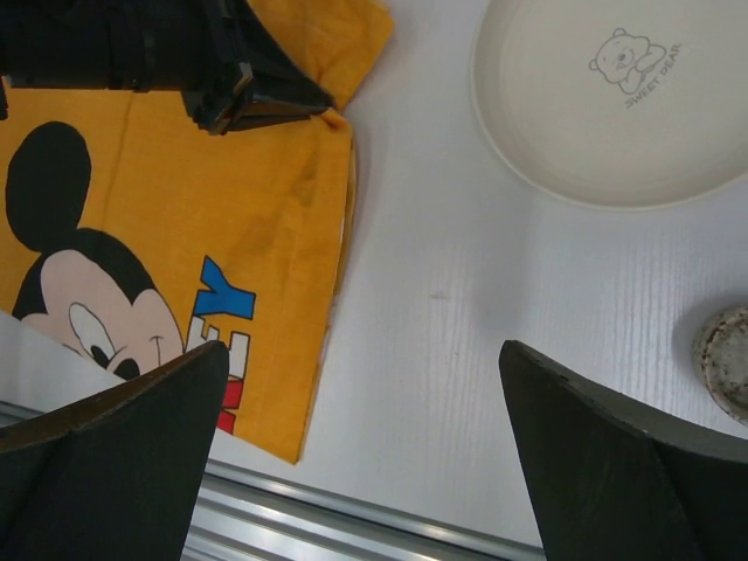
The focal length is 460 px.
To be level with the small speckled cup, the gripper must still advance 7 centimetres.
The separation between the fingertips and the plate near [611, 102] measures 26 centimetres.
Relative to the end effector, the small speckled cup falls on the right.
